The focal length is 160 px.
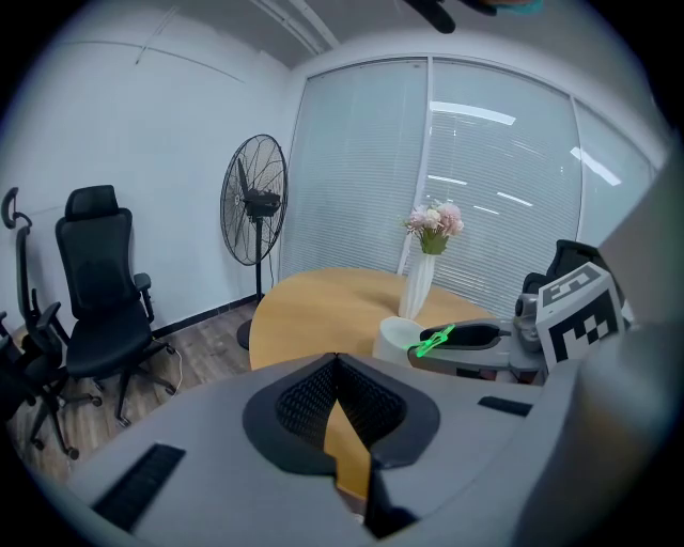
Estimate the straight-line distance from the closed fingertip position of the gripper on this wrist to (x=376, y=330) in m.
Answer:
0.326

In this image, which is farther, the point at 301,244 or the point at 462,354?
the point at 301,244

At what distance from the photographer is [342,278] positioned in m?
0.745

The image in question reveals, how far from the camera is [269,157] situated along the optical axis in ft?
2.508

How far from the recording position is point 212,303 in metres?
1.287

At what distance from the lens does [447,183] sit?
2.561 feet

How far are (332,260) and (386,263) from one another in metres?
0.421

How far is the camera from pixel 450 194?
2.590 ft

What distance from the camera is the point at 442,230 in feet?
1.178

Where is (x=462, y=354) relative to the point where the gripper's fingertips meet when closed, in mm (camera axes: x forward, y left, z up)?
(-1, -95, -15)

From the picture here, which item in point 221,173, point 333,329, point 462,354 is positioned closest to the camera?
point 462,354

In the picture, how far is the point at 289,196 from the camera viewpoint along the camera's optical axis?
1.339 meters

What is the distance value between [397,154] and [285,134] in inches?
41.75

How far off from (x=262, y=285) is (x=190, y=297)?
28.23 inches

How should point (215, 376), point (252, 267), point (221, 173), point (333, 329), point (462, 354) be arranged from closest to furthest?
point (462, 354) < point (333, 329) < point (215, 376) < point (221, 173) < point (252, 267)

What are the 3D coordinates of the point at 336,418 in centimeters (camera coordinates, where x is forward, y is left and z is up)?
(18.9, 0.6, -21.1)

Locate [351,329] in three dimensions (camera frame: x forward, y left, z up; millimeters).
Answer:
(395, -27, -142)

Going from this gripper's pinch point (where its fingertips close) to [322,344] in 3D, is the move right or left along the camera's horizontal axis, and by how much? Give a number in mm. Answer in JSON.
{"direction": "left", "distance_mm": 47}

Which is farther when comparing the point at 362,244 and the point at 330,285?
the point at 362,244

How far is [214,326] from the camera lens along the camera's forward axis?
1.204 metres

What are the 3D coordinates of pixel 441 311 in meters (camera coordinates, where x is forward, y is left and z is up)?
(0.576, -0.405, -0.152)

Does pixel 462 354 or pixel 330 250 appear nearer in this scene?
pixel 462 354

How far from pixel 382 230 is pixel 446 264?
18.23 inches

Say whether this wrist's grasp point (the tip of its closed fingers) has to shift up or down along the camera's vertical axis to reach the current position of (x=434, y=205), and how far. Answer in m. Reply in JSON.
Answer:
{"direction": "up", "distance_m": 0.219}

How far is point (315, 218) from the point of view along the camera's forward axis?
49.49 inches

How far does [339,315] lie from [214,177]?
1406 mm

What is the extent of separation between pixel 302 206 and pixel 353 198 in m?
0.461
